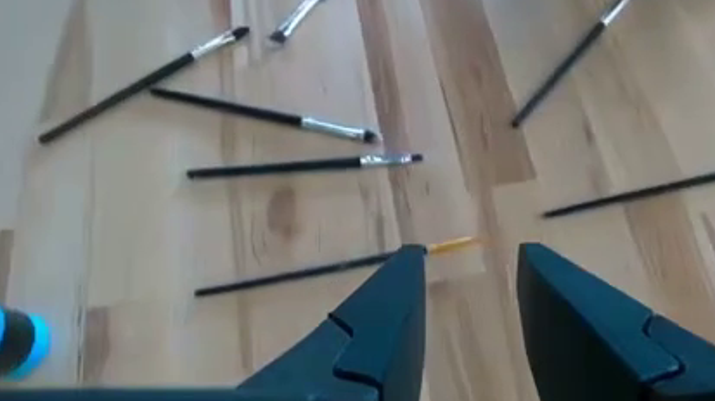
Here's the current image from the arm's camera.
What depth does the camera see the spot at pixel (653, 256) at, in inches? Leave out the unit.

12.0

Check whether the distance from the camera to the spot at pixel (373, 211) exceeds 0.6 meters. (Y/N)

N.

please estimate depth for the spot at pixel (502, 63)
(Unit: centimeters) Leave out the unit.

36.2

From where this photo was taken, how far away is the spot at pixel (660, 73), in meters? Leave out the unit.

0.347

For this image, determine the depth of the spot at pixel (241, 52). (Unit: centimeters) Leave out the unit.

38.5

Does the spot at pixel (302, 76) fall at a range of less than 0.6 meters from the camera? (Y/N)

Y.

